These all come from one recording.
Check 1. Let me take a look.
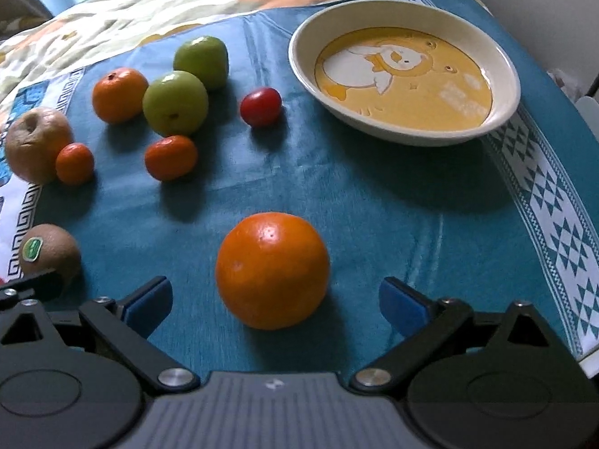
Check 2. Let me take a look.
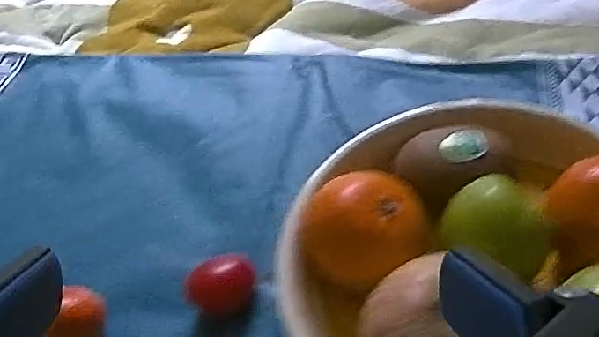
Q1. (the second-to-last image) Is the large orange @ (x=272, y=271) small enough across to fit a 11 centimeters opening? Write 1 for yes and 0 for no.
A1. 1

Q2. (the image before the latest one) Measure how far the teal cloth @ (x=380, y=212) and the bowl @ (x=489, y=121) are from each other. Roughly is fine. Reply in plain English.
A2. 11 centimeters or so.

